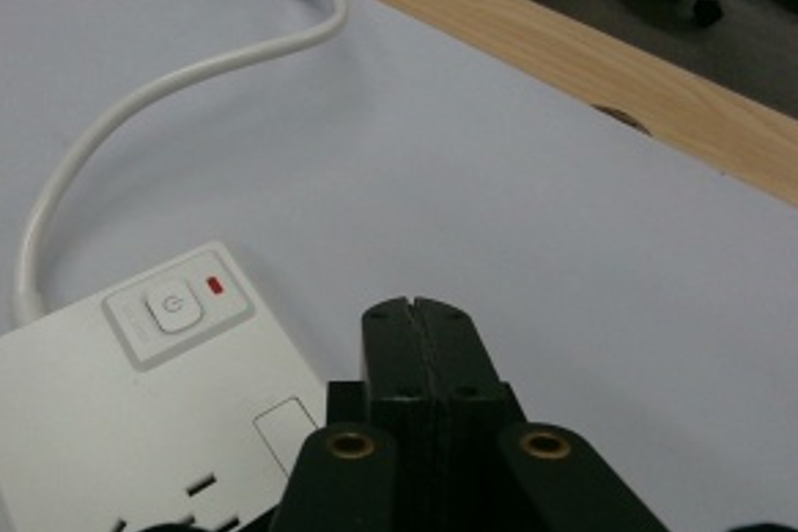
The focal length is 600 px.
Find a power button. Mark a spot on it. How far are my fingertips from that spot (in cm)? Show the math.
Where the fingertips would meet: pixel (405, 344), depth: about 11.2 cm
Power button: pixel (171, 303), depth: about 17.6 cm
Ahead = object depth - fingertip depth = 17.6 - 11.2 = 6.4 cm
Right of the fingertips: about -6.4 cm
Down from the fingertips: about -0.8 cm
Distance = sqrt(ahead^2 + right^2 + down^2) = sqrt(6.4^2 + (-6.4)^2 + (-0.8)^2) = 9.1 cm
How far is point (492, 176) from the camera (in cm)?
25.1
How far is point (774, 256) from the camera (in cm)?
23.9
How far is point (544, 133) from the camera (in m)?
0.27
